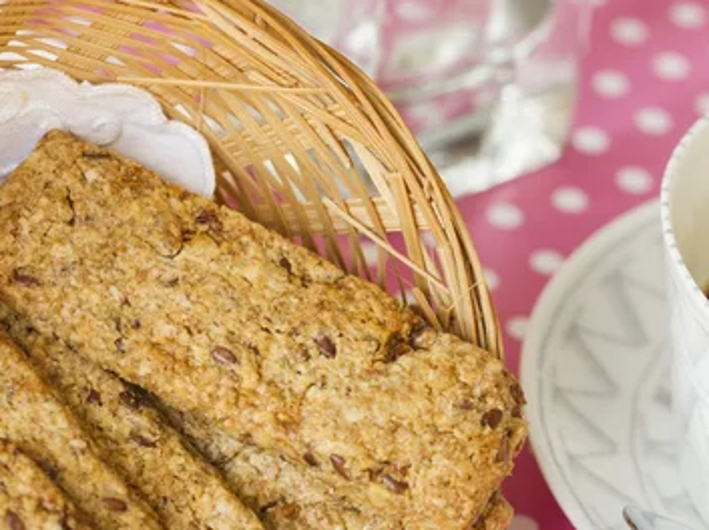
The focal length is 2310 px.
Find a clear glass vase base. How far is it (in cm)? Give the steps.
Position in the image: (501, 139)
Edges: (434, 165), (573, 111)
Size in pixels = sqrt((573 - 434)**2 + (165 - 111)**2) = 149 px
Real size ~ 4.1 cm
Depth = focal length * real size / size in pixels = 2310 * 4.1 / 149 = 63.6 cm
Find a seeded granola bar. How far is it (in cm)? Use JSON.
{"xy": [250, 334], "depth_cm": 50.7}
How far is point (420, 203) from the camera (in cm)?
50.7
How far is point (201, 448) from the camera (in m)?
0.513
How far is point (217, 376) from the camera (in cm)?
50.5
